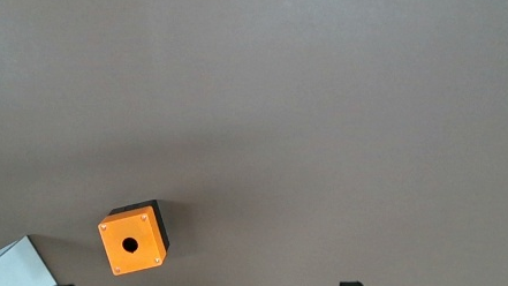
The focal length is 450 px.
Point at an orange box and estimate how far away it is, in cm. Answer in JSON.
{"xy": [134, 230], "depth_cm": 61.1}
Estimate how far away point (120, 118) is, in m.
0.651
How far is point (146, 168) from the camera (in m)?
0.661
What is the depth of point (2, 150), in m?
0.665
